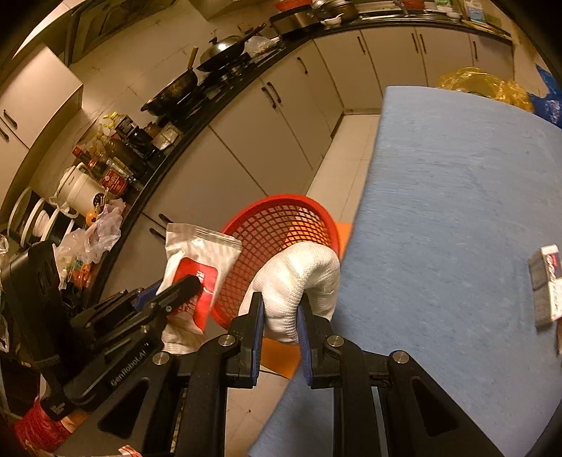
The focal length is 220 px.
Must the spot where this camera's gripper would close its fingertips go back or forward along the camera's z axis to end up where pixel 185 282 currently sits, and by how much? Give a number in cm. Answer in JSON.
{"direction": "forward", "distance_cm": 3.4}

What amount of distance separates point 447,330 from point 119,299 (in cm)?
30.7

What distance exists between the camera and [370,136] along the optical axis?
1.282 meters

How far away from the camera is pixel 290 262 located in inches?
4.32

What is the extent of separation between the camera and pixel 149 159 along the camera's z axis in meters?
0.671

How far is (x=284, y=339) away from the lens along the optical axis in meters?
0.114

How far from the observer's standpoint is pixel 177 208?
66.3cm

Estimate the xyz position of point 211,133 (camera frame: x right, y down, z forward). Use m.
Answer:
(-0.235, -0.397, 0.688)

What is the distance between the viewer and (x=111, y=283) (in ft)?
1.698

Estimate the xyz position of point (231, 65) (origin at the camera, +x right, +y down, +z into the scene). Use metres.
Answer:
(-0.244, -0.971, 0.873)

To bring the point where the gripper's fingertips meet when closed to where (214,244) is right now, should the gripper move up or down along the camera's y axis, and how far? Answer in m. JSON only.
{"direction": "up", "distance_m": 0.035}

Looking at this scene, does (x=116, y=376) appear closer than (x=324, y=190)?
Yes

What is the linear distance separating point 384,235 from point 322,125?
1.323m

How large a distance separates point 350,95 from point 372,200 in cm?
158.9

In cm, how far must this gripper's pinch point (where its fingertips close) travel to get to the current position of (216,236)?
9.1

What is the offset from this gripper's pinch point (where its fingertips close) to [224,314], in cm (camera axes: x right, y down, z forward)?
(-7.2, 6.1, 14.8)

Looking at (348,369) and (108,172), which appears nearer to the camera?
(348,369)

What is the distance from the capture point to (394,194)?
233 mm

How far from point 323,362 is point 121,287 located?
70.8 centimetres

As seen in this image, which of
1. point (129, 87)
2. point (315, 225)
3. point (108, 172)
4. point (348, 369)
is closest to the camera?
point (348, 369)

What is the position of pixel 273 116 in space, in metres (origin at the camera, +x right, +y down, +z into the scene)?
(-0.014, -0.601, 0.909)

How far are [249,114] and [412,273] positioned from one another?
0.880 meters

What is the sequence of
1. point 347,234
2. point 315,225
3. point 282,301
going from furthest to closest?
point 347,234
point 315,225
point 282,301

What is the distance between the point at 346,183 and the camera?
1.192 metres

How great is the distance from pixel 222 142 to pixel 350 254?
0.704 metres

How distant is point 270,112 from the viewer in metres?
0.890

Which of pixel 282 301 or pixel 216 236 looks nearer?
pixel 282 301
